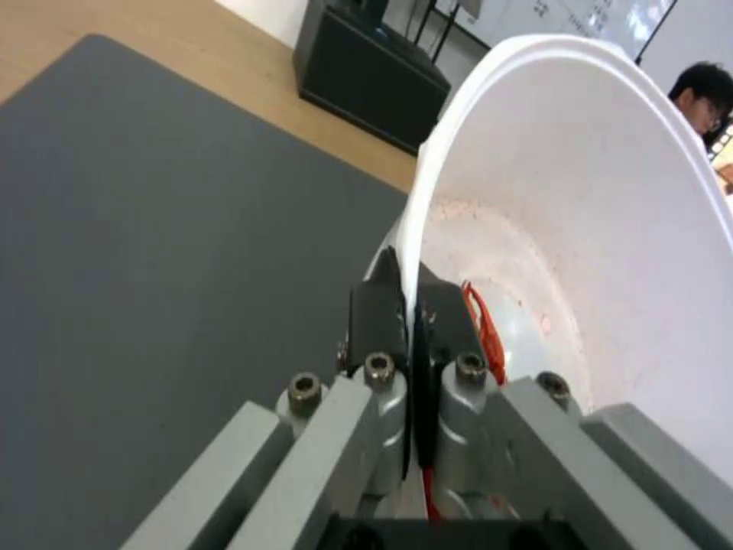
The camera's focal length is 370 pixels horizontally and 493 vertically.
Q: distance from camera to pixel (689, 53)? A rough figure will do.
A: 278 centimeters.
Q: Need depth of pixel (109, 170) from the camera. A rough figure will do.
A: 25 centimeters.
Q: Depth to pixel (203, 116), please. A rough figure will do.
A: 34 centimeters.
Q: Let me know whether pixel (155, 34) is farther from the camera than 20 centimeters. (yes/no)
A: Yes.
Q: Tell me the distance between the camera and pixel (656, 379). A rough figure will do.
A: 21 centimeters.
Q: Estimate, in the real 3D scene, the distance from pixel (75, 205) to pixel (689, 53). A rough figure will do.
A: 386 centimeters.
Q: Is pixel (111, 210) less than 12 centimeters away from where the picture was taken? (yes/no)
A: No.
